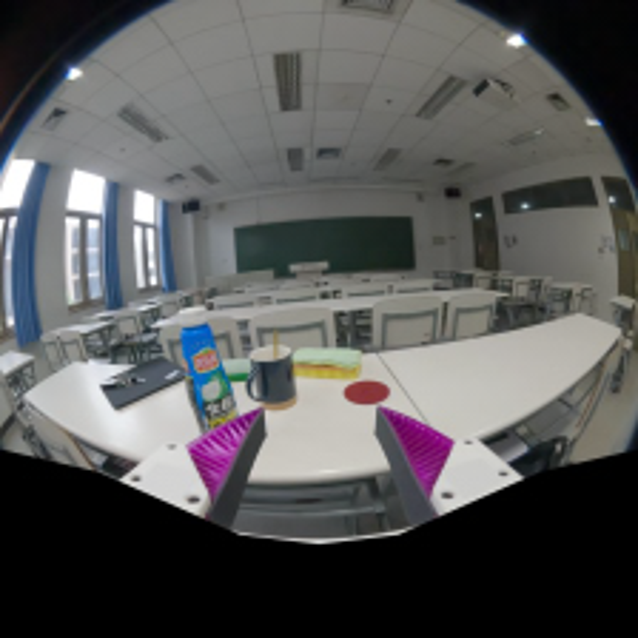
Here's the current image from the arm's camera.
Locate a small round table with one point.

Not visible

Depth comparison between the spot at pixel (x=314, y=118) and the spot at pixel (x=405, y=178): which is farther?

The spot at pixel (x=405, y=178)

What distance separates the spot at pixel (x=465, y=229) from the dark cup @ (x=274, y=374)?

25.6 feet

